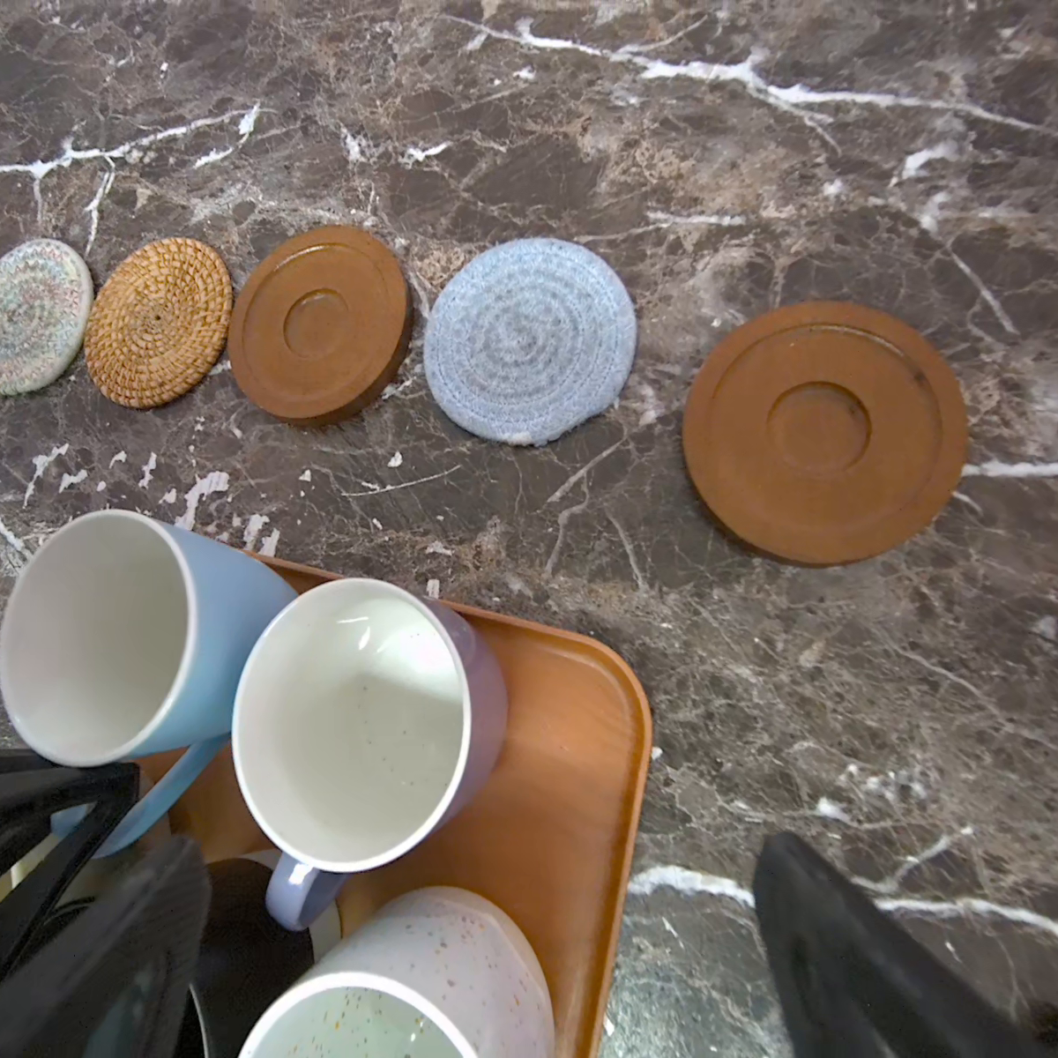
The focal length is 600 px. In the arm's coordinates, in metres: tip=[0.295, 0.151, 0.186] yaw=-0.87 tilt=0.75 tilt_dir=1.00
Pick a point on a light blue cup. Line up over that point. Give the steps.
Light blue cup: at (112, 631)
Where the gripper would land: (575, 753)
Gap right in the image ~ -0.178 m
Gap up in the image ~ 0.048 m
Image right, in the arm's axes = (cos(yaw), sin(yaw)) = (cos(-0.87), sin(-0.87)) = (0.645, -0.764)
Image up, in the arm's axes = (-sin(yaw), cos(yaw)) = (0.764, 0.645)
Move = gap right * image right + gap up * image up = -0.178 * (0.645, -0.764) + 0.048 * (0.764, 0.645) = (-0.078, 0.167) m
Goal = tip + move = (0.295, 0.151) + (-0.078, 0.167) = (0.217, 0.318) m
Distance to move = sqrt((-0.078)**2 + 0.167**2) = 0.184 m
Lined up before moving (within 0.02 m)? 0.184 >= 0.02, so no
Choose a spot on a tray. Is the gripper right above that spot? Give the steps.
Tray: at (579, 733)
Where the gripper would land: (575, 753)
Gap right in the image ~ 0.001 m
Gap up in the image ~ 0.008 m
Image right, in the arm's axes = (cos(yaw), sin(yaw)) = (cos(-0.87), sin(-0.87)) = (0.645, -0.764)
Image up, in the arm's axes = (-sin(yaw), cos(yaw)) = (0.764, 0.645)
Move = gap right * image right + gap up * image up = 0.001 * (0.645, -0.764) + 0.008 * (0.764, 0.645) = (0.007, 0.004) m
Goal = tip + move = (0.295, 0.151) + (0.007, 0.004) = (0.302, 0.155) m
Distance to move = sqrt(0.007**2 + 0.004**2) = 0.008 m
Lined up (within 0.02 m)? 0.008 < 0.02, so yes
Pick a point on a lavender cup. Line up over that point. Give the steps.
Lavender cup: at (368, 724)
Where the gripper would land: (575, 753)
Gap right in the image ~ -0.095 m
Gap up in the image ~ 0.011 m
Image right, in the arm's axes = (cos(yaw), sin(yaw)) = (cos(-0.87), sin(-0.87)) = (0.645, -0.764)
Image up, in the arm's axes = (-sin(yaw), cos(yaw)) = (0.764, 0.645)
Move = gap right * image right + gap up * image up = -0.095 * (0.645, -0.764) + 0.011 * (0.764, 0.645) = (-0.053, 0.080) m
Goal = tip + move = (0.295, 0.151) + (-0.053, 0.080) = (0.242, 0.231) m
Distance to move = sqrt((-0.053)**2 + 0.080**2) = 0.096 m
Lined up before moving (within 0.02 m)? 0.096 >= 0.02, so no
